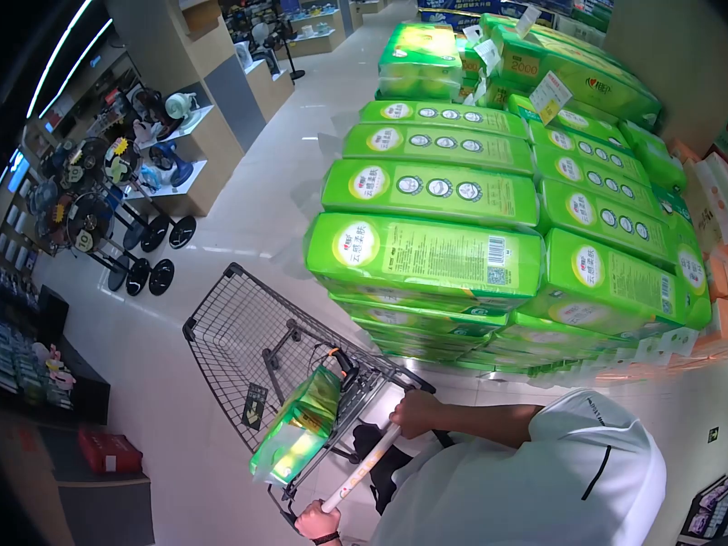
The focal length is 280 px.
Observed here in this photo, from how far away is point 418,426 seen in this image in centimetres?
50.4

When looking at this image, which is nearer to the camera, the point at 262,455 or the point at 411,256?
the point at 411,256

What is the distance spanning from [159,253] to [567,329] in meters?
2.805

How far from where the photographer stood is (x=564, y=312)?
36.8 cm

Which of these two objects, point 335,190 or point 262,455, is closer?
point 335,190

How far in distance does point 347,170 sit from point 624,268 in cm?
46.3

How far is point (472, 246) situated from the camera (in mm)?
346

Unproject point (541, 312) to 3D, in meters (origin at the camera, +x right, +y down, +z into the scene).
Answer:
(0.294, 0.064, 0.394)

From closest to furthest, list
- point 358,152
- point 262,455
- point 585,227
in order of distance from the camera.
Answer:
point 585,227
point 358,152
point 262,455

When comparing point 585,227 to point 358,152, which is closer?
point 585,227

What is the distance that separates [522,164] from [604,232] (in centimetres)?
17.6

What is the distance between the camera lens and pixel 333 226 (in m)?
0.390

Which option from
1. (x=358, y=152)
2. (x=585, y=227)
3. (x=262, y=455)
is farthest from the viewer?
(x=262, y=455)

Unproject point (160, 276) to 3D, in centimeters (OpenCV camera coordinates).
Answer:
(-174.2, 0.5, 192.2)

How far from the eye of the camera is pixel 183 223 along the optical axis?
2.118 meters

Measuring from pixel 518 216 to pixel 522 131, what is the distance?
22.0cm

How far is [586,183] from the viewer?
14.06 inches

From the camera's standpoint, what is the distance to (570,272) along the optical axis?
0.301 metres

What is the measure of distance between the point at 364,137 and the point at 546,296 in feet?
1.304

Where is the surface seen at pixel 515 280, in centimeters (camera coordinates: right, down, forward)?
(19.1, 0.8, 31.9)

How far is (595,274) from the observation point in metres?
0.291

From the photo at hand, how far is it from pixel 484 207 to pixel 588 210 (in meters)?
0.189

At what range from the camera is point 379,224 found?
0.378 metres
